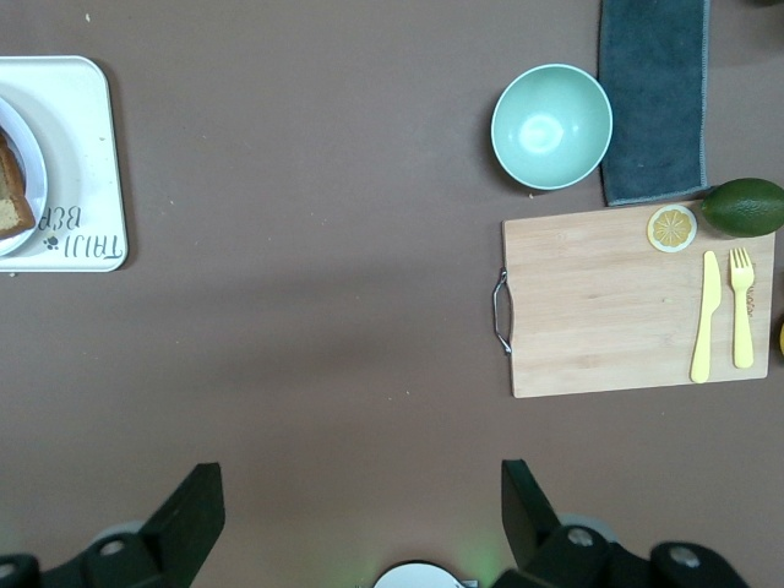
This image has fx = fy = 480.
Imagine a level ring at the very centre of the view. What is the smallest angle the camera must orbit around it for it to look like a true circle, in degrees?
12 degrees

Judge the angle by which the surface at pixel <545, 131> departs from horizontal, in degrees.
4 degrees

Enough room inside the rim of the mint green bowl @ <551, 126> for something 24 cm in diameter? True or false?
false

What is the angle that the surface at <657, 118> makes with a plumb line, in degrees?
89 degrees

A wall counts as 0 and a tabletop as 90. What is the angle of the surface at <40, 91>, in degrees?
89 degrees

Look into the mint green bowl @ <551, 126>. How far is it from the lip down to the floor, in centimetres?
4 cm

